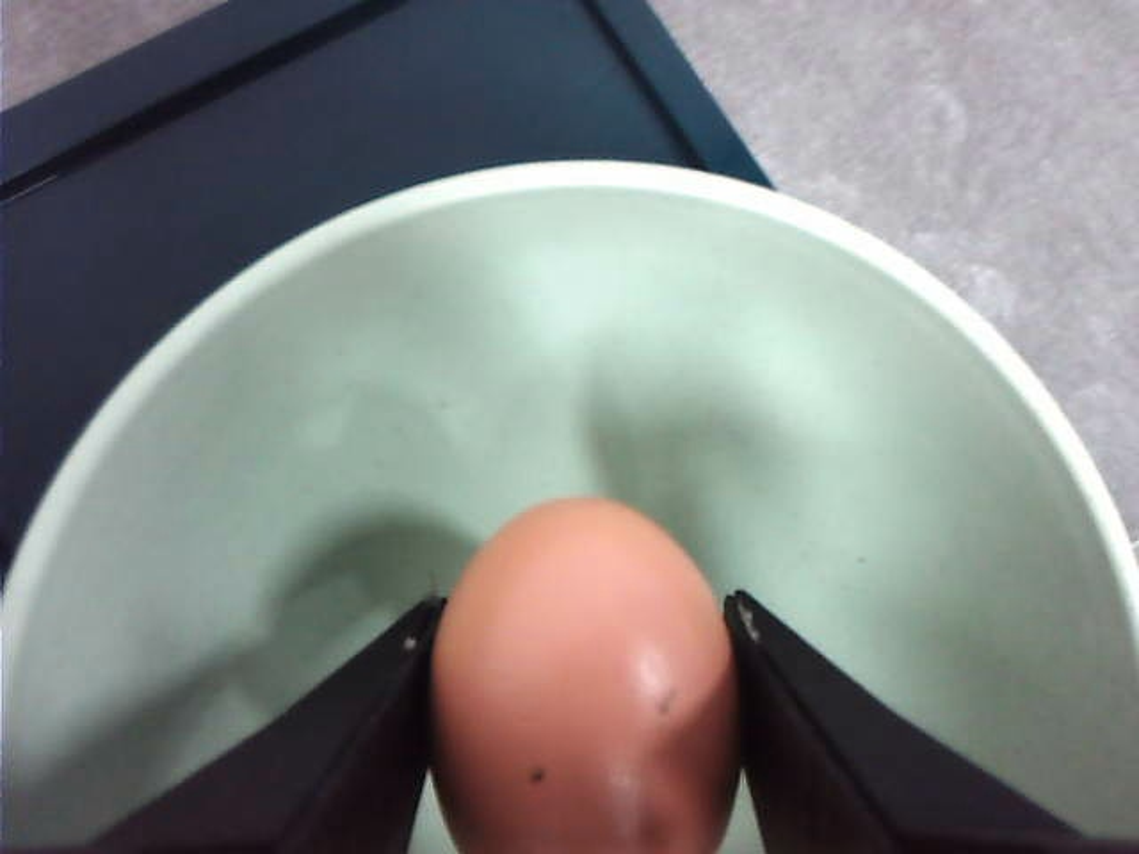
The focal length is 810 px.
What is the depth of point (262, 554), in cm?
11.8
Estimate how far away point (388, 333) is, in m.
0.111
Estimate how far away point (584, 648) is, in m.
0.098
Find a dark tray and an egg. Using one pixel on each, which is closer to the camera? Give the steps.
Dark tray: at (161, 169), depth ≈ 14.9 cm
Egg: at (582, 676), depth ≈ 9.7 cm
Compare the depths: 9.7 < 14.9
Closer: egg
